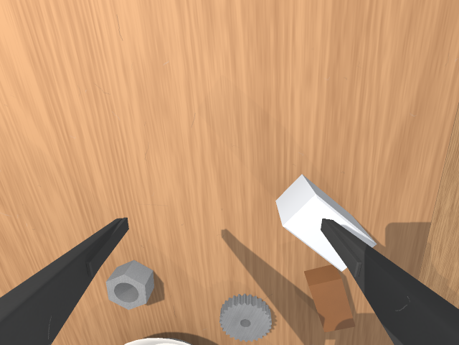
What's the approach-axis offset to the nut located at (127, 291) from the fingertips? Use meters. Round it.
around 0.08 meters

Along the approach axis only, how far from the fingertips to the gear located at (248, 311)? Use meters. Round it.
around 0.07 meters

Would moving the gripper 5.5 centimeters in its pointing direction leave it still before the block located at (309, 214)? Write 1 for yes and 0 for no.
0

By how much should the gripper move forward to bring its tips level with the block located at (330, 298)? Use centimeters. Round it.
around 5 centimeters

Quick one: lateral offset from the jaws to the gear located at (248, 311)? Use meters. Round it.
right 0.02 meters

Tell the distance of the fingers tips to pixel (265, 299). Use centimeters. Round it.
around 16 centimeters

